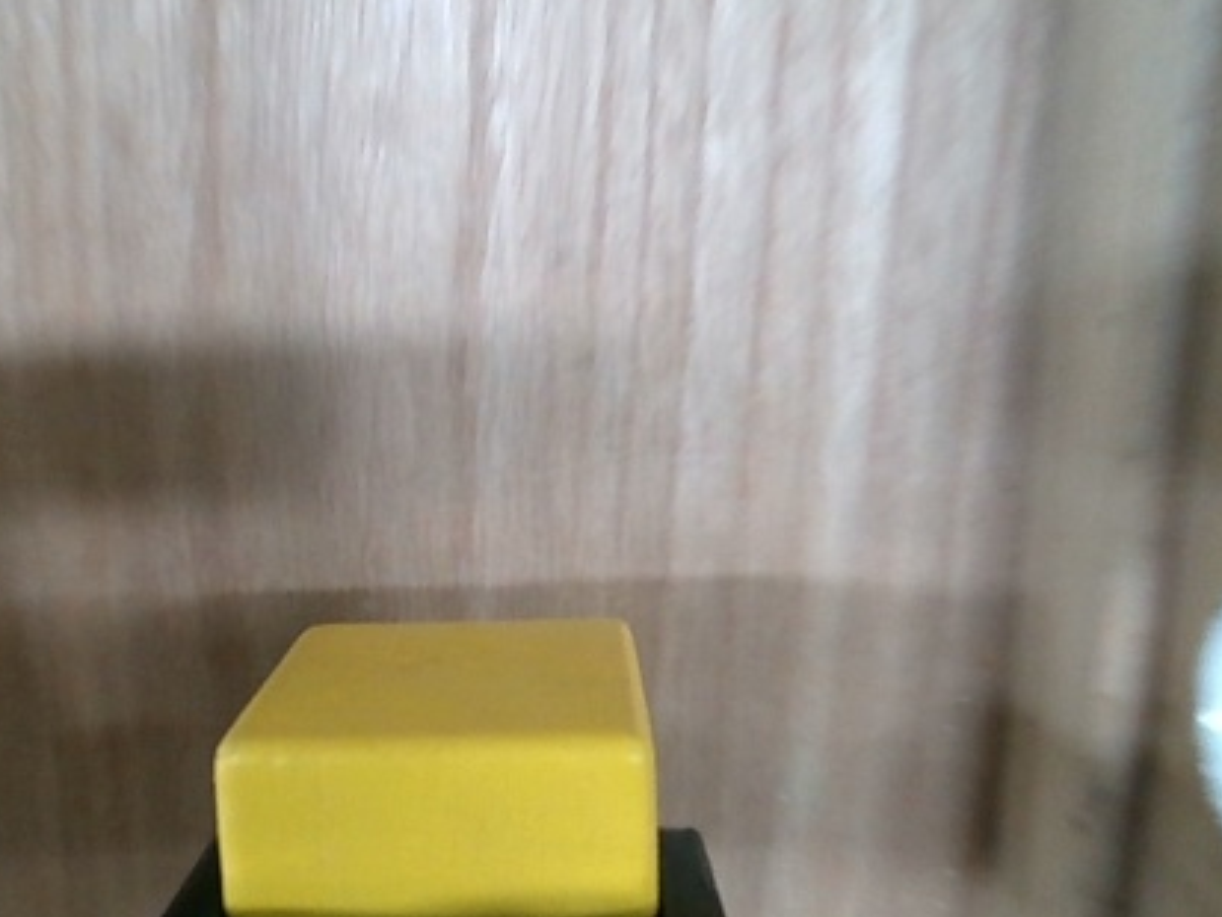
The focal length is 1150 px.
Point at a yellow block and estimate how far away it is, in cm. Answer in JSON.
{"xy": [436, 788], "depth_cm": 12.4}
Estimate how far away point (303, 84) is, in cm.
18.6
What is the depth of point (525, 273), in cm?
19.3
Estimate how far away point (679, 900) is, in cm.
13.5
